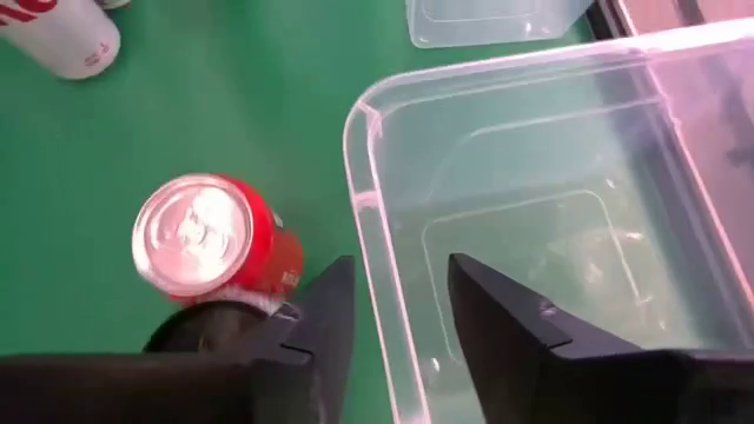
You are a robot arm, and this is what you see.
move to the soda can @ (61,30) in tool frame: left: 0.239 m, then up: 0.083 m, then forward: 0.207 m
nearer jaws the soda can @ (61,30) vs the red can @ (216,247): red can
